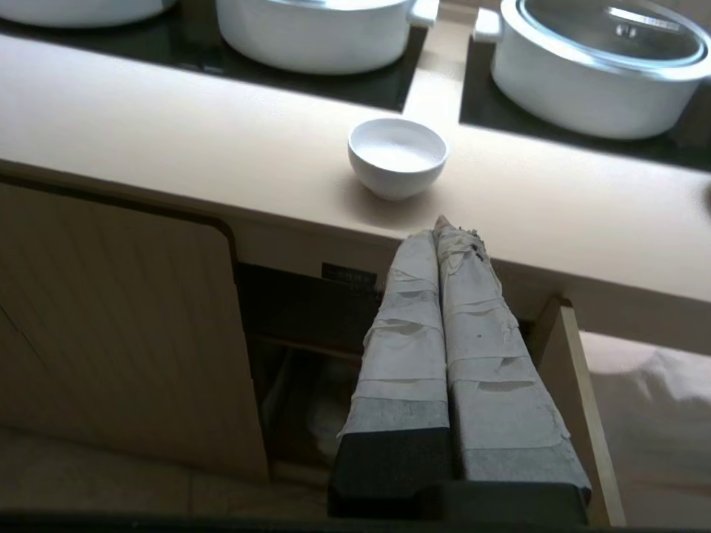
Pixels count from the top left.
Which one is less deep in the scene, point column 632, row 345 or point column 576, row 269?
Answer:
point column 576, row 269
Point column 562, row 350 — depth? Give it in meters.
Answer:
0.508
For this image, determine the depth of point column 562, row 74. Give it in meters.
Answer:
0.662
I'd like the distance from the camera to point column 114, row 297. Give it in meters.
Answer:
0.721
